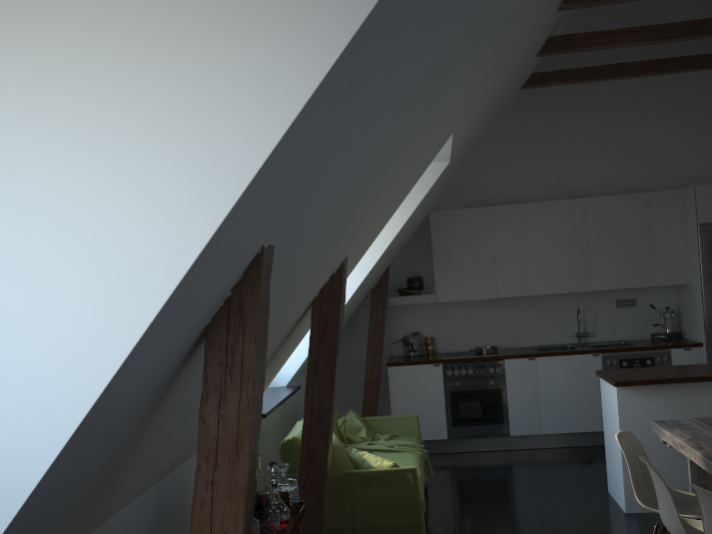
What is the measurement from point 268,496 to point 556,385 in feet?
16.9

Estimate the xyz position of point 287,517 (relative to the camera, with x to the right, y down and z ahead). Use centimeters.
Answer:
(-29, 106, 371)

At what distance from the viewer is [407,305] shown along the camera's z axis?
931cm

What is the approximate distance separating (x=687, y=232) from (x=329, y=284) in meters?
5.26

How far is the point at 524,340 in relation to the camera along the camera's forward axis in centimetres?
920

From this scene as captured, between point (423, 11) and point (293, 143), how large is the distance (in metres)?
0.60

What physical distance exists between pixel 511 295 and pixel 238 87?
7.17 m

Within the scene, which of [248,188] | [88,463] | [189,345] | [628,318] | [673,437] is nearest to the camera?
[248,188]

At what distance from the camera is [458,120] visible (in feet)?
17.0

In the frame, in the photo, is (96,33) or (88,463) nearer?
(96,33)

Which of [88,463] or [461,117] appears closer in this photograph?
[88,463]

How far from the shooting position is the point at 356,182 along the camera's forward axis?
319 centimetres

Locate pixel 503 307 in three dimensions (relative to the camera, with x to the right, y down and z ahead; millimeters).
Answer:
(1521, 425, 9225)

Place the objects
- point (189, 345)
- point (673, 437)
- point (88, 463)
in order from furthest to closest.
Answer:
point (673, 437) > point (189, 345) > point (88, 463)

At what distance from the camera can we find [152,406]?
248cm

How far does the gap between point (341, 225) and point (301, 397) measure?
4.28 metres

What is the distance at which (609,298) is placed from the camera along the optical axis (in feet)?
30.0

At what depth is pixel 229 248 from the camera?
2.06m

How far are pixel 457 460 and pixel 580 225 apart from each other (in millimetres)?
2565

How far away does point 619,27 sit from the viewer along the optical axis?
915 centimetres

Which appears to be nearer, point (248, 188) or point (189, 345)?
point (248, 188)

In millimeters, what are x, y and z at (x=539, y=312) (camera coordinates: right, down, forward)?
(1880, 474, 9189)

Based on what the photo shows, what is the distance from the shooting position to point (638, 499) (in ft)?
15.2
